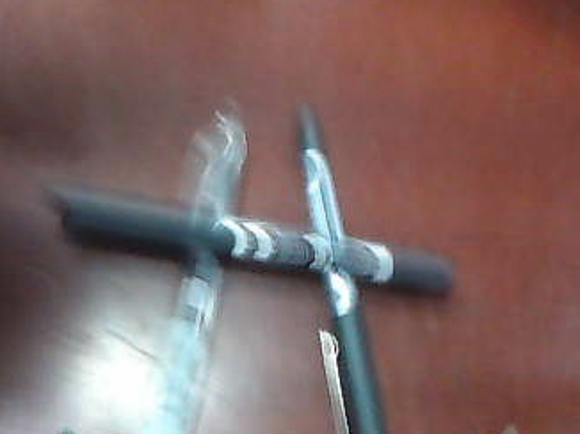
(1) The surface at x=16, y=365 is how far from the camera (millimetres)?
Solution: Approximately 282 mm
(2) From this vantage point, how far off is the surface at x=456, y=11 (millimetres)?
Solution: Approximately 370 mm
(3) How far are the surface at x=456, y=11 and the surface at x=358, y=75 from each other (millimetres)?
Solution: Approximately 64 mm
(4) distance the surface at x=571, y=121 and the surface at x=465, y=45
I need it in millimetres.
Solution: Approximately 59 mm
(5) Any idea how far the surface at x=16, y=365 is from the surface at x=520, y=289 (millimetres)?
Solution: Approximately 181 mm
(6) Work out how far the surface at x=520, y=289 is from the camera's viewpoint. I need it in millimetres.
Solution: Approximately 309 mm
